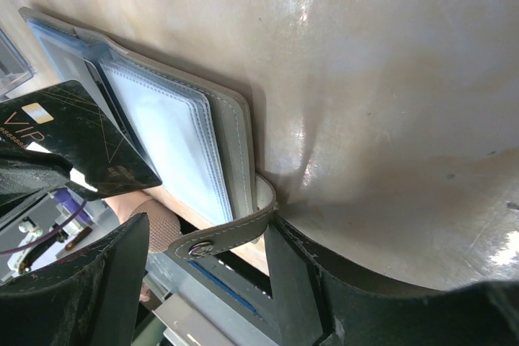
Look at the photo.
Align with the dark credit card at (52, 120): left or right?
Left.
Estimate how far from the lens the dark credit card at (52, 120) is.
Around 6.2 inches.
